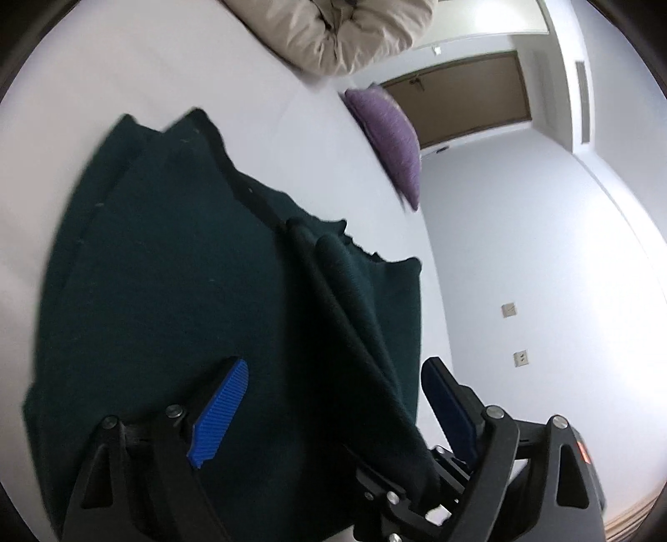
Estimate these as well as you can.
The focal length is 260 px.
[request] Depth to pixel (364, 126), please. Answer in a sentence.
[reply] Its depth is about 0.61 m.
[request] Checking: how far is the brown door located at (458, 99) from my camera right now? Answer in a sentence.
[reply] The camera is 1.86 m from the brown door located at (458, 99).
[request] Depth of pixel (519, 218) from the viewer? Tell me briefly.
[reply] Roughly 1.56 m from the viewpoint.
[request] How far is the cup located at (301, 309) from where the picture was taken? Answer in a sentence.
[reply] No cup in view, so I can't say.
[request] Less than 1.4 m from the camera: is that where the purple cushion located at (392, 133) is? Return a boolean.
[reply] true
